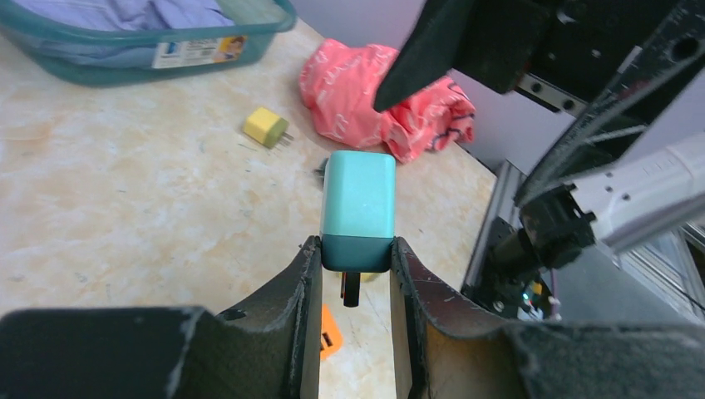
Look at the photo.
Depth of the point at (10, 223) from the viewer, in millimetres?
283
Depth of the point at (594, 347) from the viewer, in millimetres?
31
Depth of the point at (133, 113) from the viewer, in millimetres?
401
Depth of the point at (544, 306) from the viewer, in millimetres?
533
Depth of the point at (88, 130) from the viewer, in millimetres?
362
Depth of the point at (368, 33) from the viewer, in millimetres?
758
